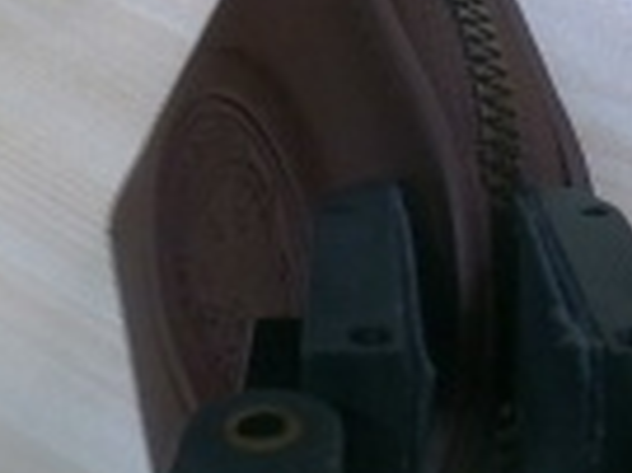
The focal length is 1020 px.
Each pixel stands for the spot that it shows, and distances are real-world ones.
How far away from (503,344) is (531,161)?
2.7cm

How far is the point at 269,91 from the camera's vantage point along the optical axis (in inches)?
5.77

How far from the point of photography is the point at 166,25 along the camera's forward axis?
8.13 inches

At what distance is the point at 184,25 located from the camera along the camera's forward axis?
20.6 centimetres

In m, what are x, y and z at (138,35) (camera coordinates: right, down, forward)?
(-0.036, -0.041, 0.208)

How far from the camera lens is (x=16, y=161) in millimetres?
216

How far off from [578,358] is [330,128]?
6.5 centimetres

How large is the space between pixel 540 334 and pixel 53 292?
0.151 m

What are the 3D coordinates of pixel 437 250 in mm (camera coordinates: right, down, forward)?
(14, 2, 115)

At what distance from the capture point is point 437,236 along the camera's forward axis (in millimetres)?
116

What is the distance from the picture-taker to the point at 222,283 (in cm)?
15.8

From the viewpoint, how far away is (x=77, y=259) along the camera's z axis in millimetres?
218

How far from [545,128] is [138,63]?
105 millimetres

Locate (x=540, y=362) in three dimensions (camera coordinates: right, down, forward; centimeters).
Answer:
(2.0, 1.1, 8.9)

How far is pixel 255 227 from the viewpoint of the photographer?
0.151 metres

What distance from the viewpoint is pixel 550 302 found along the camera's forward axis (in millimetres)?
86
